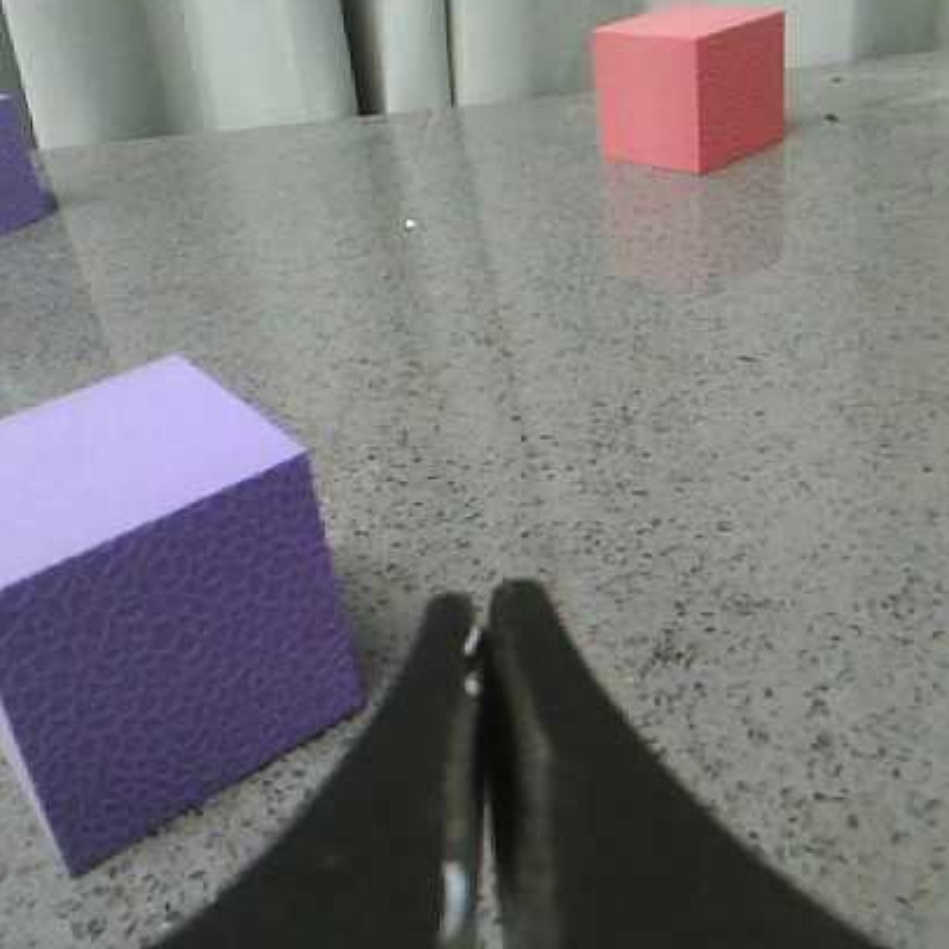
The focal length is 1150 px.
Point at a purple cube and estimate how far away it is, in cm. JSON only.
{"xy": [125, 587], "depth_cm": 19.3}
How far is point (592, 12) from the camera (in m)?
0.69
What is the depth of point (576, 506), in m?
0.29
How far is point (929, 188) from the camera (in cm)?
46.2
